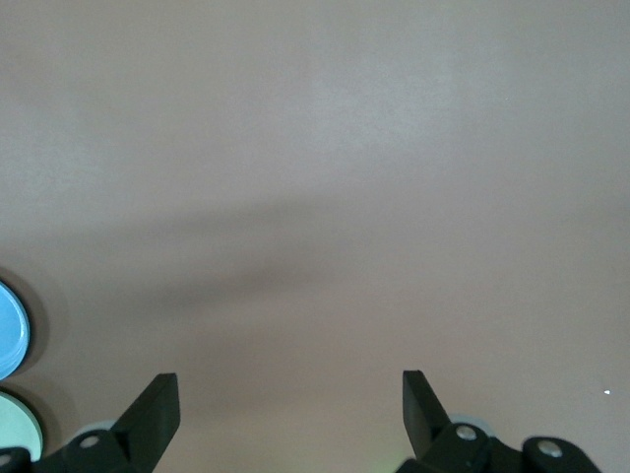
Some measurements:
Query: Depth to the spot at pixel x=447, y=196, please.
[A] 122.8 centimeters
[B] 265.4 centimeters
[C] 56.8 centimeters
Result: [C] 56.8 centimeters
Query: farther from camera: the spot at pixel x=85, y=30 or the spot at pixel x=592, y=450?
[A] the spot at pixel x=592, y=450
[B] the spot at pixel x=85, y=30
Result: [A] the spot at pixel x=592, y=450
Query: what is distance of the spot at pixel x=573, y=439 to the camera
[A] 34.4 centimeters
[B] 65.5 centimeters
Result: [B] 65.5 centimeters
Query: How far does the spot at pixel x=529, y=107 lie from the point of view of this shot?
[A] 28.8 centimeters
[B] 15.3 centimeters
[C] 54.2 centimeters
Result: [C] 54.2 centimeters
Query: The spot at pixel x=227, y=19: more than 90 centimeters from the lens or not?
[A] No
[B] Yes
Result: [A] No
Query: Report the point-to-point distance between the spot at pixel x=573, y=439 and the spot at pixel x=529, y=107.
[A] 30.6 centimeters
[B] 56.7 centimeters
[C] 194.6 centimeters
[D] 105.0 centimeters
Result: [B] 56.7 centimeters
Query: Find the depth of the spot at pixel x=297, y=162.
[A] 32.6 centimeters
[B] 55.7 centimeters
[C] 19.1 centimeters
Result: [B] 55.7 centimeters
